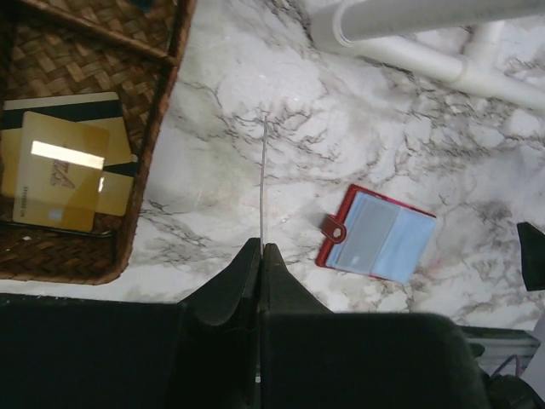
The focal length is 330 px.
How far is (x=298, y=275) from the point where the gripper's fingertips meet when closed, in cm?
25.1

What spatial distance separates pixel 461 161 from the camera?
0.43m

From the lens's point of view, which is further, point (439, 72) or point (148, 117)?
point (439, 72)

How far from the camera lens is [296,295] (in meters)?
0.09

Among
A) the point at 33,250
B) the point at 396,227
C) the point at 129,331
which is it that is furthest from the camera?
the point at 396,227

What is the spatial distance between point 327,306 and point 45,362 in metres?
0.42

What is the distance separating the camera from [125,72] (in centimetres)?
24.8

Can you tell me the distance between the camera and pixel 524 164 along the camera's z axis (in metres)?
0.49

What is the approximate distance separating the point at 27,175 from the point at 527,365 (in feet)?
3.22

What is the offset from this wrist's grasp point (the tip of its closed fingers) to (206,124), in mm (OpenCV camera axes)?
(-53, -91, 139)

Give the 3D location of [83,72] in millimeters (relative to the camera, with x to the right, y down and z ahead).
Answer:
(-137, -98, 237)

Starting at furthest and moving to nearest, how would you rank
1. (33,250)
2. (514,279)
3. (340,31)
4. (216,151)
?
(514,279) > (216,151) > (340,31) > (33,250)

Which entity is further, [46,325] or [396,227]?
[396,227]

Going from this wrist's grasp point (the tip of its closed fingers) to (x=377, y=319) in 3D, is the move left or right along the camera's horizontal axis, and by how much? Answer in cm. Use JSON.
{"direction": "right", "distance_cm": 1.6}

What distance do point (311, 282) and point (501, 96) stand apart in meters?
0.31

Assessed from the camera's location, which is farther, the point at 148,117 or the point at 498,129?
the point at 498,129

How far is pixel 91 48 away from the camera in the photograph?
235 millimetres

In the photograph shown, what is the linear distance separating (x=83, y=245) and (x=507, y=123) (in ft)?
1.70

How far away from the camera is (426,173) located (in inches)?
16.37

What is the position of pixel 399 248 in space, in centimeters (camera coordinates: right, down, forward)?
(16.1, 5.1, 42.7)

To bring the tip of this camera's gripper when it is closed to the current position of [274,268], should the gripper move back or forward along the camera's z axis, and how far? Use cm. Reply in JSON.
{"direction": "back", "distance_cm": 4.4}

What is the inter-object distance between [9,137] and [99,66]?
0.08 metres

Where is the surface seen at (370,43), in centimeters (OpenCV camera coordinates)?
(8.3, -14.4, 28.9)

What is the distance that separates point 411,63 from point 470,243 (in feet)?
1.04

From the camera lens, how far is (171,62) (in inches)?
7.47

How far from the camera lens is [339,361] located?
3.0 cm

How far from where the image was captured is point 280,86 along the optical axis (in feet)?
0.99
